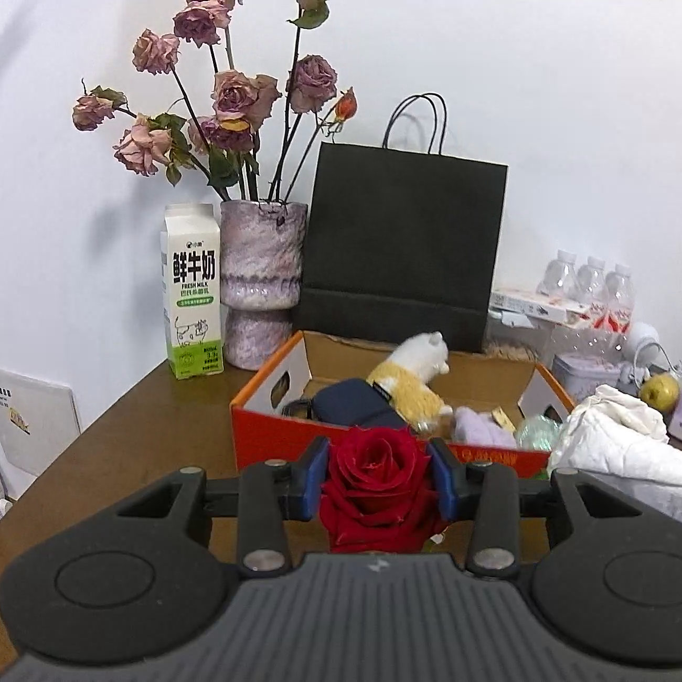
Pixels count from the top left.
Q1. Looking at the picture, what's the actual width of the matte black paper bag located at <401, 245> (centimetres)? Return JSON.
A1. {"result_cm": 25}

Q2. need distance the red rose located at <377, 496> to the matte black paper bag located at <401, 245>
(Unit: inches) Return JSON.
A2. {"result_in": 17}

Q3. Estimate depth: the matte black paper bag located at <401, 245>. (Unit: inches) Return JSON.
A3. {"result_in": 20}

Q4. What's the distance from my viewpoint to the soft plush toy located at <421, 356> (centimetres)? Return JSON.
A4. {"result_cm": 45}

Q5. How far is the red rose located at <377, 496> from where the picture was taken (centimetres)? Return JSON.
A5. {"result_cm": 12}

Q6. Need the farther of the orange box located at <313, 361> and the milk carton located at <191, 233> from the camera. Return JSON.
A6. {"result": "orange box"}

